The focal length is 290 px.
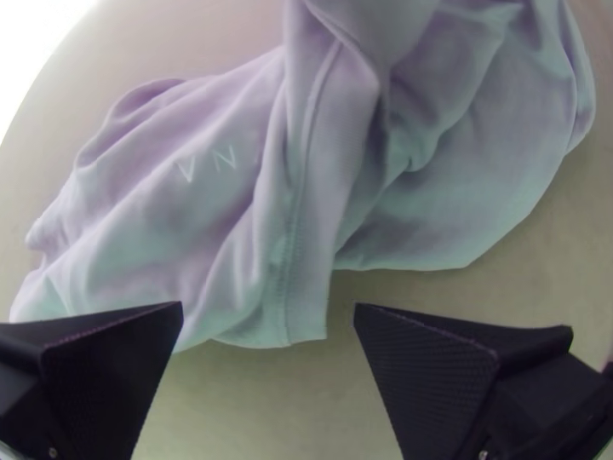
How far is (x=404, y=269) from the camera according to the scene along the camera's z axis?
16.6 cm

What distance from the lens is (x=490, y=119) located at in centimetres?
15.8

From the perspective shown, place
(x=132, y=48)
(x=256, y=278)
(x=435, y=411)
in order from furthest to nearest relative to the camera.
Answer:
(x=132, y=48), (x=256, y=278), (x=435, y=411)

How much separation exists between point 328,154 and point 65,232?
0.571 ft

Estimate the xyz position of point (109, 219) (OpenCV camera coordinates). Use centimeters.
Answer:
(-8.9, -0.5, 11.2)

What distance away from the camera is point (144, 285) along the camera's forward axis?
11.6 cm

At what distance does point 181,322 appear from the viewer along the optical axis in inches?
3.91

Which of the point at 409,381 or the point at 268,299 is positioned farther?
the point at 268,299

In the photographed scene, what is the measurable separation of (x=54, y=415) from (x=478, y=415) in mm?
87

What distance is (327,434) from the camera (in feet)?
0.53

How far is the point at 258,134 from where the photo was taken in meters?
0.11

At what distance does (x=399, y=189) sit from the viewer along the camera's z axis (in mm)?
153

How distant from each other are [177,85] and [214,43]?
6.3cm

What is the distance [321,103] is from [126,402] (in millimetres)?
114

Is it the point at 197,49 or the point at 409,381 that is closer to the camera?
the point at 409,381

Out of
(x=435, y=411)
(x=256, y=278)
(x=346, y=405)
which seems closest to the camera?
(x=435, y=411)

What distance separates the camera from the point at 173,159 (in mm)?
114

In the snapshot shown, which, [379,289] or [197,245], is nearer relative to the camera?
[197,245]

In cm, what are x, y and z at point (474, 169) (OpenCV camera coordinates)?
(10.4, -3.7, 15.6)

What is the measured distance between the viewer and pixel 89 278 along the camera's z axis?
0.11 metres

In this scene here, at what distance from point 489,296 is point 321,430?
0.14m

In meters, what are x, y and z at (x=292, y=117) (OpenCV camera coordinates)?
(-0.004, -0.040, 0.099)

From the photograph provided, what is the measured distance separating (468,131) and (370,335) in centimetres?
14.0
